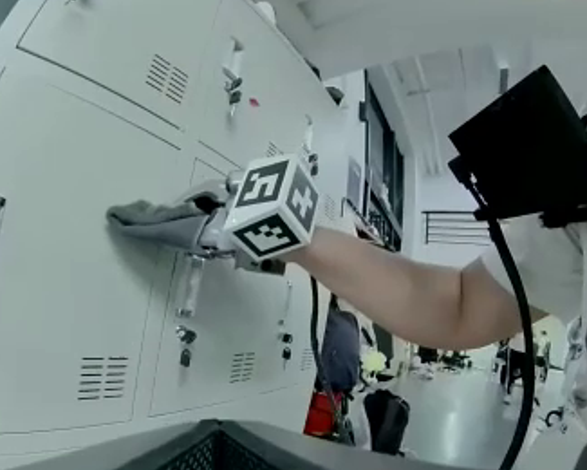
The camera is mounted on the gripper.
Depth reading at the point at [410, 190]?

approximately 5.727 meters

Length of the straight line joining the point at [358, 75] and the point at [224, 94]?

approximately 2.688 meters

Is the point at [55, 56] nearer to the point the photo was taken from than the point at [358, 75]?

yes

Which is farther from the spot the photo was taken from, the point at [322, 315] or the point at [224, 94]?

the point at [322, 315]

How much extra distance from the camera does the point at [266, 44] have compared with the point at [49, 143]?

approximately 0.364 meters

